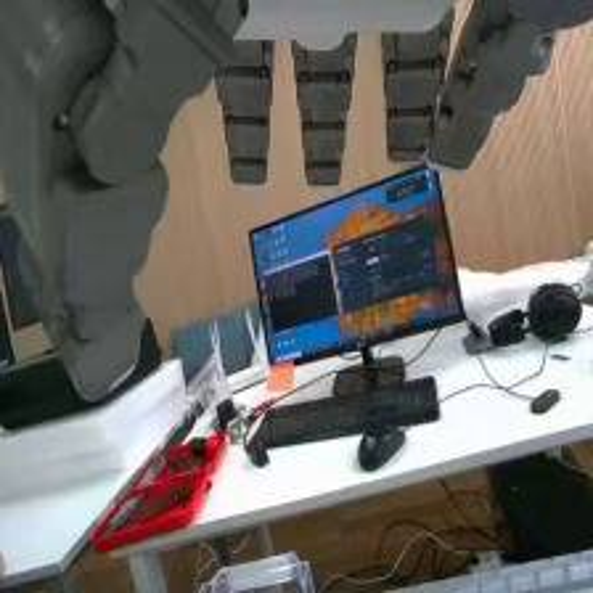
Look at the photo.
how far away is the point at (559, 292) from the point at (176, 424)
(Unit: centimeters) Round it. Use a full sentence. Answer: The estimated distance from the point at (559, 292) to the point at (176, 424) is 116cm.
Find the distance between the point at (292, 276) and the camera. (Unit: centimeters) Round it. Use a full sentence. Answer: The point at (292, 276) appears at a camera distance of 105cm.
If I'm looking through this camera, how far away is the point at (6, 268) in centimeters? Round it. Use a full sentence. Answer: The depth of the point at (6, 268) is 124cm.
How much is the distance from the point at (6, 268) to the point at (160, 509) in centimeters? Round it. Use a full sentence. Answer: The Euclidean distance from the point at (6, 268) to the point at (160, 509) measures 97cm.
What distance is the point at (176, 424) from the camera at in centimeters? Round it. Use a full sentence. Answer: From where the picture was taken, the point at (176, 424) is about 124cm away.
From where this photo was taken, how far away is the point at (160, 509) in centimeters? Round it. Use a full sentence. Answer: From where the picture was taken, the point at (160, 509) is about 73cm away.
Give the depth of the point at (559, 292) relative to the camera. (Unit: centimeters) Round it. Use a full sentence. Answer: The camera sees the point at (559, 292) at a depth of 87cm.
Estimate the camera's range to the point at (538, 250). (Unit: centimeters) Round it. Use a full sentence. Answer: The depth of the point at (538, 250) is 231cm.
